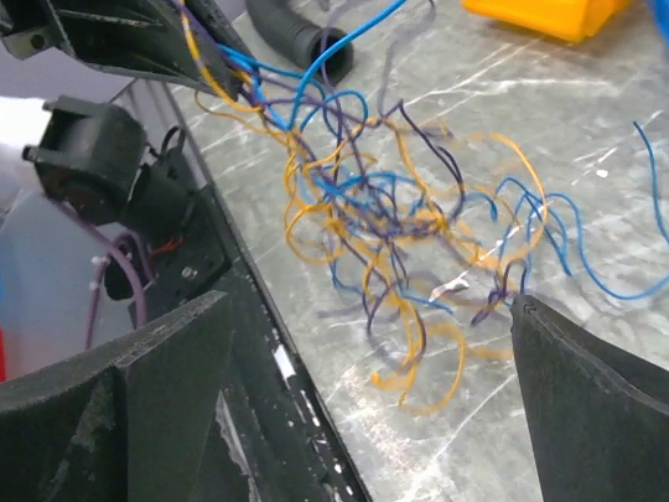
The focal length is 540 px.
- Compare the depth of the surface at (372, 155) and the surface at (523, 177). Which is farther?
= surface at (372, 155)
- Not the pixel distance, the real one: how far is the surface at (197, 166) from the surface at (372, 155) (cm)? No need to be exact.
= 22
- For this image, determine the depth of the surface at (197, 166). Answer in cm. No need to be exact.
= 60
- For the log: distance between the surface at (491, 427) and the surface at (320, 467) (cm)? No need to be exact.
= 12
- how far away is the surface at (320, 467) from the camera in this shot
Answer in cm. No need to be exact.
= 37
